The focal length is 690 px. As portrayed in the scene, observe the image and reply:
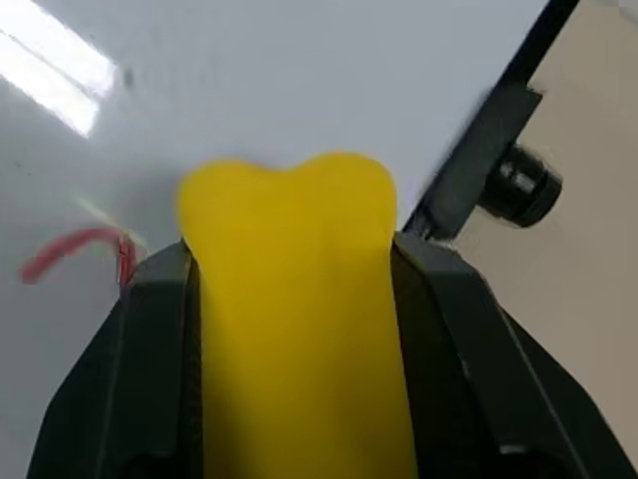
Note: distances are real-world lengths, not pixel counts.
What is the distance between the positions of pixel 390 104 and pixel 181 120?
1.65 inches

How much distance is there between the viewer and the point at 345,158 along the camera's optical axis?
3.96 inches

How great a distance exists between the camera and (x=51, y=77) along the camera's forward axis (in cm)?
12.4

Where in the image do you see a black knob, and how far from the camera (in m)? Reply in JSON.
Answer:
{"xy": [524, 183], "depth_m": 0.144}

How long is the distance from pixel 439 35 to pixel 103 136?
0.231 ft

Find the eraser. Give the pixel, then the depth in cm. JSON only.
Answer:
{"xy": [299, 360], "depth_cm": 8.7}

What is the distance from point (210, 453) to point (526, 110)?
0.097 metres

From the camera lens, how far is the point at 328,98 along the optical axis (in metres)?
0.136

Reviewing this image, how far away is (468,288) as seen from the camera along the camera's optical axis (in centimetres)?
8.2

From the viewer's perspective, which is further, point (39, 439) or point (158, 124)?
point (158, 124)

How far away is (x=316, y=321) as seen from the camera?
0.090m

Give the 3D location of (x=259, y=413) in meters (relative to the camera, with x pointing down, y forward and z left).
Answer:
(0.021, 0.084, 0.007)

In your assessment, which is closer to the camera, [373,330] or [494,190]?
[373,330]

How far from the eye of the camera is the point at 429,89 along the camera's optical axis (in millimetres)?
140

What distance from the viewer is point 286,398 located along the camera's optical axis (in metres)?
0.085

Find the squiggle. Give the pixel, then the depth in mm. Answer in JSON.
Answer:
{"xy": [68, 243], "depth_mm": 122}

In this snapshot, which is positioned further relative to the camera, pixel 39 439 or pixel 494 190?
pixel 494 190

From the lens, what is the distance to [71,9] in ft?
0.411

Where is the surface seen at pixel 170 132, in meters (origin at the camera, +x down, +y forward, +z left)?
(-0.021, 0.129, 0.029)
